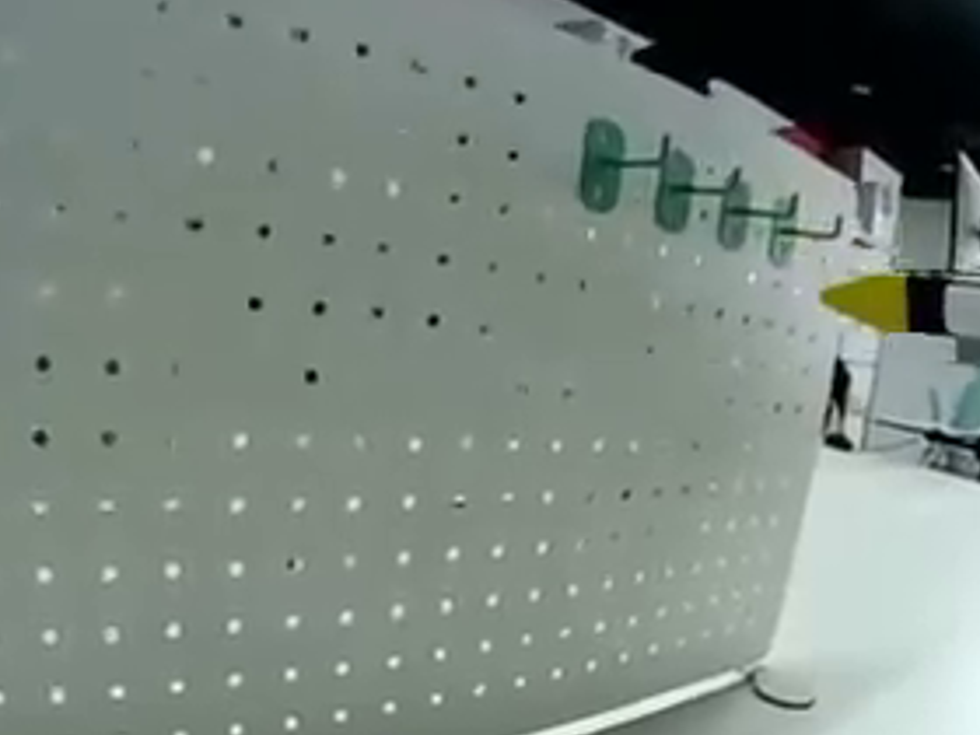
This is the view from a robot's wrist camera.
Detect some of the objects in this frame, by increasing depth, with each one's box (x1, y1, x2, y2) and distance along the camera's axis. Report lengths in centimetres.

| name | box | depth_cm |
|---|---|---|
| green plastic hook | [578, 119, 668, 214] | 33.2 |
| green plastic hook | [654, 147, 742, 234] | 36.7 |
| green plastic hook | [718, 168, 752, 252] | 39.8 |

